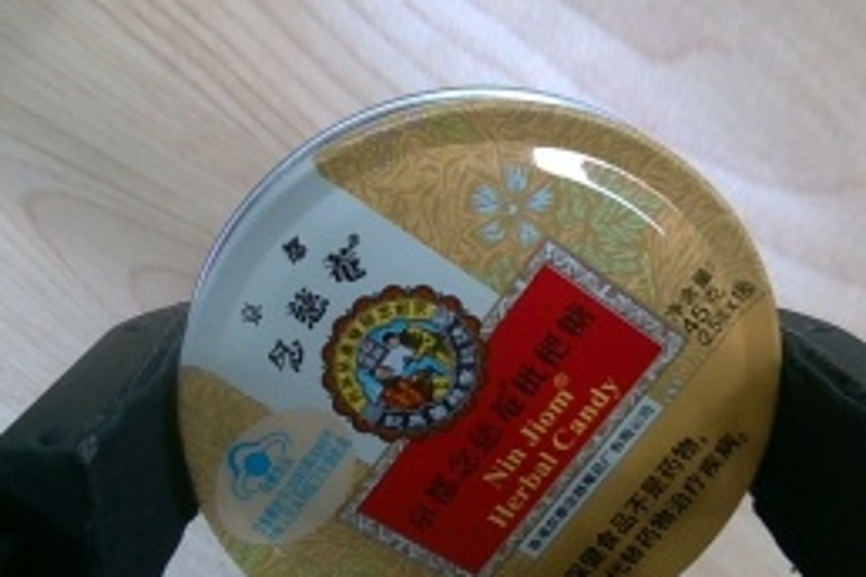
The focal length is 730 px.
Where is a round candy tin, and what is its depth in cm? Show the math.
Position in the image: (474, 400)
Edges: (182, 374), (777, 374)
Size in pixels = 777 − 182 = 595 px
Physical size ≈ 6.2 cm
Distance = focal length × physical size / size in pixels = 730 × 6.2 / 595 = 7.6 cm
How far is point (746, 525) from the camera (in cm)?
19.0
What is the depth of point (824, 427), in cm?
7.5
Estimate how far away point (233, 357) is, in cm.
7.2
